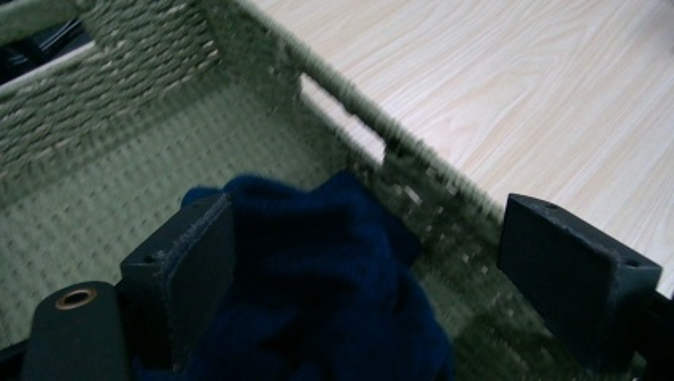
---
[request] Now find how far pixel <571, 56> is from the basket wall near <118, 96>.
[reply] 44.7 centimeters.
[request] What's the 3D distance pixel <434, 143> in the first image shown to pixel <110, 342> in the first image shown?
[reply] 29.2 centimeters.
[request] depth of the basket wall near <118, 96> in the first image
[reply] 30.6 centimeters.
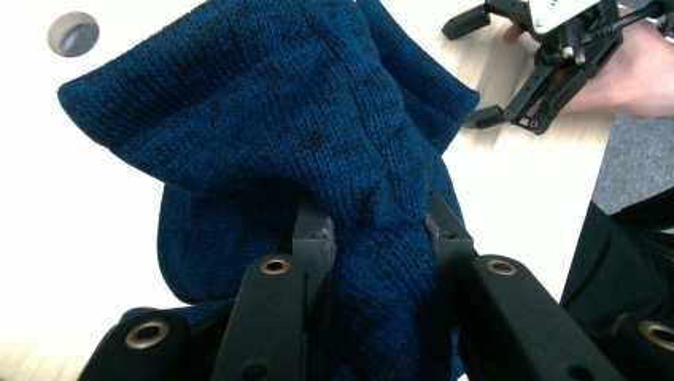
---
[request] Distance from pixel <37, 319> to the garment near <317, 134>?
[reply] 33.9 centimeters.
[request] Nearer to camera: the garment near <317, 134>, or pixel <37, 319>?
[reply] The garment near <317, 134>.
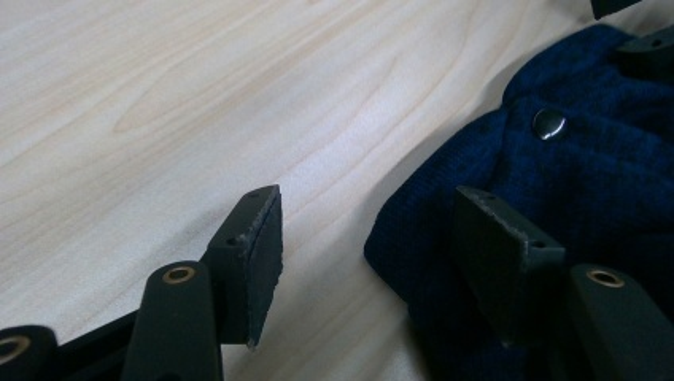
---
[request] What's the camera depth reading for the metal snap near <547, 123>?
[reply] 10.9 centimeters.
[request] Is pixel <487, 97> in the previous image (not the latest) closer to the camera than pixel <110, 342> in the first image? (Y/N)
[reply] N.
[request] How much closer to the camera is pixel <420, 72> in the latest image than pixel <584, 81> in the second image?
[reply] 11.0 centimeters.
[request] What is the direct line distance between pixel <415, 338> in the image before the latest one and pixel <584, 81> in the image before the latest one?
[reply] 28.2 centimeters.
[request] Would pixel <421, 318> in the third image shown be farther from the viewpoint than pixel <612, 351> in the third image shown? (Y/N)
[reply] Y.
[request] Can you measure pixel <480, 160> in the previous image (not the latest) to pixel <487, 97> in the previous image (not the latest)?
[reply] 6.5 centimeters.
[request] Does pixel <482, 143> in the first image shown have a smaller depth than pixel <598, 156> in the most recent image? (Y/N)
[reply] N.
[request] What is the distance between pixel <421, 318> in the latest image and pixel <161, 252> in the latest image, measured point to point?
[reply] 8.5 centimeters.
